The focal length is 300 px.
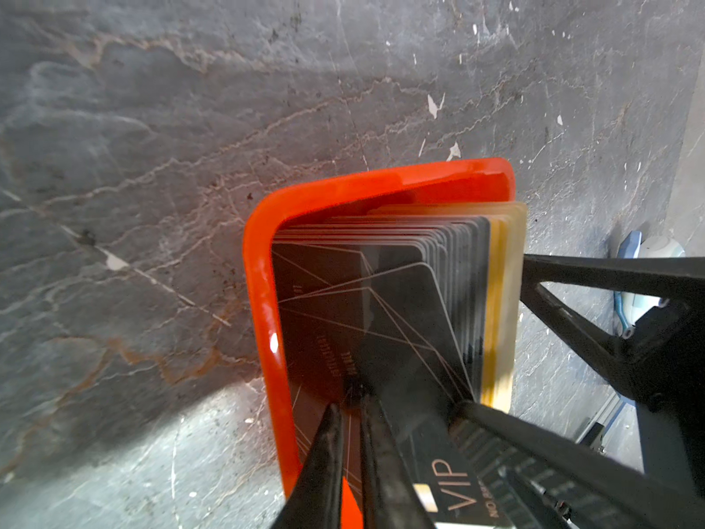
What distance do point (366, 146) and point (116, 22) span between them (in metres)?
0.077

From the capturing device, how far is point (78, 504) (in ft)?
0.284

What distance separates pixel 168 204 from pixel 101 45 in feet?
0.119

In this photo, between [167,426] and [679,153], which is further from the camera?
[679,153]

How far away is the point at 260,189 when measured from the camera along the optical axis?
95mm

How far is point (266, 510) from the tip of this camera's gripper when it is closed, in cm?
6.6

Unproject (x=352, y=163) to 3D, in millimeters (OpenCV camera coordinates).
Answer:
(0, -36, 111)

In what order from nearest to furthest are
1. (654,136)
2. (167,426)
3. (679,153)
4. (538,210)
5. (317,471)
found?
(317,471)
(167,426)
(538,210)
(654,136)
(679,153)

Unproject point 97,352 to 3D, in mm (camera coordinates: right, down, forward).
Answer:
(-68, 22, 80)

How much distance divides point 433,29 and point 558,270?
0.108m

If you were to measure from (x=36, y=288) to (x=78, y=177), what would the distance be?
0.027m

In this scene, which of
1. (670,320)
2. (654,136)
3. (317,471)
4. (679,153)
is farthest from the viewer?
(679,153)

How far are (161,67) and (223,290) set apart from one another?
59 millimetres

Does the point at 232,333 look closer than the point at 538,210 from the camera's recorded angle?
Yes

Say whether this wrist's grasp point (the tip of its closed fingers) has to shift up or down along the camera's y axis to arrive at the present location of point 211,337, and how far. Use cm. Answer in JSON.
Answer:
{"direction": "up", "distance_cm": 2.5}

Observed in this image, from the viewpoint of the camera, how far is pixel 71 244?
72 mm

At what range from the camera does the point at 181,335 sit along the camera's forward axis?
0.091m

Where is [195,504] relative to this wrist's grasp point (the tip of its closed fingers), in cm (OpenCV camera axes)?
(-5.4, 3.1, 1.0)

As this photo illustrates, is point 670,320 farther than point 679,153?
No

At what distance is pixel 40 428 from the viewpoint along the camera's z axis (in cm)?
7.8

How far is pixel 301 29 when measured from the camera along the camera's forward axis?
9.0cm

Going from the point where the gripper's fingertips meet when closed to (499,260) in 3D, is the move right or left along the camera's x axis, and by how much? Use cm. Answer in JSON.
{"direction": "right", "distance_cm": 4.8}

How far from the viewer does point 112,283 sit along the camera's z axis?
0.079 metres

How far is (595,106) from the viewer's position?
22.2cm

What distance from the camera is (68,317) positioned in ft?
0.247

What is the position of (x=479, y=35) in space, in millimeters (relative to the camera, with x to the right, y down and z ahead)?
(60, -101, 135)

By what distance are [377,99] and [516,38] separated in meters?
0.101
